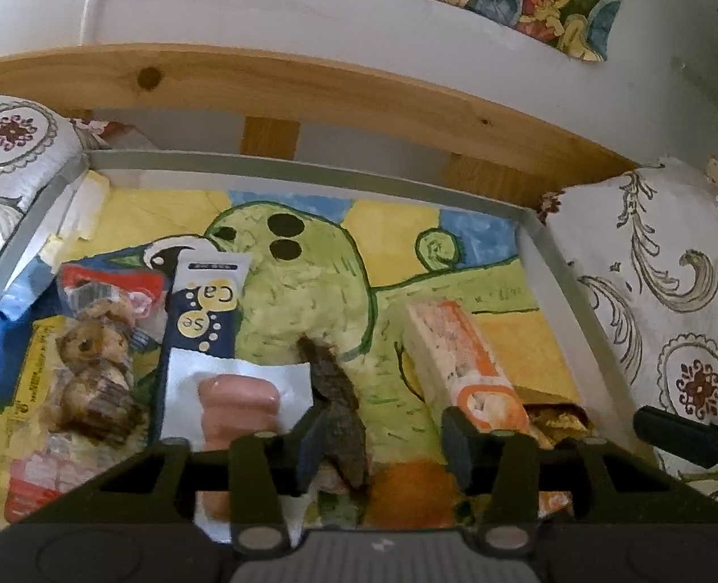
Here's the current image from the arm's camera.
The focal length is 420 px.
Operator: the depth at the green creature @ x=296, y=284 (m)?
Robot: 0.248 meters
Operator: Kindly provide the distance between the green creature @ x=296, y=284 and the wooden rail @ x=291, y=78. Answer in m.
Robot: 0.173 meters
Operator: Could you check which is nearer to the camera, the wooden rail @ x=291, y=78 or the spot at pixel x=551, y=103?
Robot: The wooden rail @ x=291, y=78
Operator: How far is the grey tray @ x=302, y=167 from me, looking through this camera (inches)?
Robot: 11.3 inches
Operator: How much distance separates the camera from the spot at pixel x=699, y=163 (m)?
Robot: 0.459 meters
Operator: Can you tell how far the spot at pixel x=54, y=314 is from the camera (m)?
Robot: 0.182 meters
